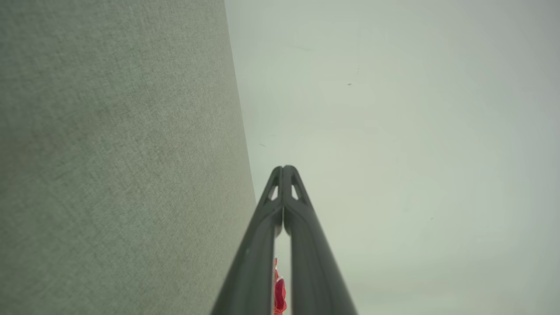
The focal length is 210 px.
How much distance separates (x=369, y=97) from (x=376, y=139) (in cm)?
9.3

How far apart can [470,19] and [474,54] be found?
0.217 feet

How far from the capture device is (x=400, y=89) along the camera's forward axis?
41.7 centimetres

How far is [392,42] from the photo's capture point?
1.281 feet

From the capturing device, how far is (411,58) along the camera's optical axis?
1.298 feet

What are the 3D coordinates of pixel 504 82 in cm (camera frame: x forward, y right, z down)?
(40.4, 45.5, -16.9)

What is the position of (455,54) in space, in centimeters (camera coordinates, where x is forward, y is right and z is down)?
(38.7, 33.2, -21.1)

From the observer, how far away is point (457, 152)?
0.462 metres

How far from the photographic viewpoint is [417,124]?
17.24 inches

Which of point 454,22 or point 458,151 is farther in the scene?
point 458,151

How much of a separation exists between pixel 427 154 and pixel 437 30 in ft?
0.796

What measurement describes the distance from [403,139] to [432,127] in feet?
0.210

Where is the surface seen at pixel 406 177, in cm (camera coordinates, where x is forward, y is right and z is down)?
(49.0, 29.5, 2.8)

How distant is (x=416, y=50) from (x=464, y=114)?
0.567 feet

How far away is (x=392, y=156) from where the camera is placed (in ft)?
1.544

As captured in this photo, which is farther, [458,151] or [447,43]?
[458,151]

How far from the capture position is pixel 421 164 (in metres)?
0.475

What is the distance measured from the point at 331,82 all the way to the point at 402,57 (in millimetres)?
138

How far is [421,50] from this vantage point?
387 millimetres

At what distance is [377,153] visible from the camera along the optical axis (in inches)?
18.58
